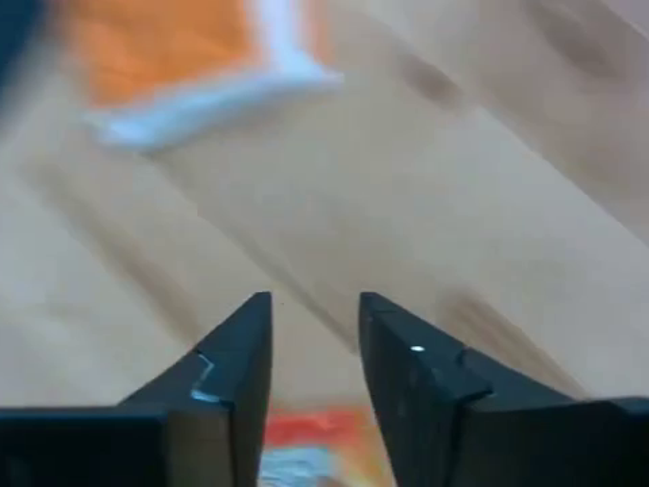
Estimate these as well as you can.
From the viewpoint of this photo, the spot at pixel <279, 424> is 0.16m away.
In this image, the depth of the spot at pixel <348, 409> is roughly 0.16m.
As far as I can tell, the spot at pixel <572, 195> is 0.14m from the camera.
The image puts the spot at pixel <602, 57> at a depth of 0.14m.
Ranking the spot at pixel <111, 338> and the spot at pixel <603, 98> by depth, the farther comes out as the spot at pixel <111, 338>.
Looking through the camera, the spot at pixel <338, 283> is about 0.16m away.
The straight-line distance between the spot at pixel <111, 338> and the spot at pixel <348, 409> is 0.10m.
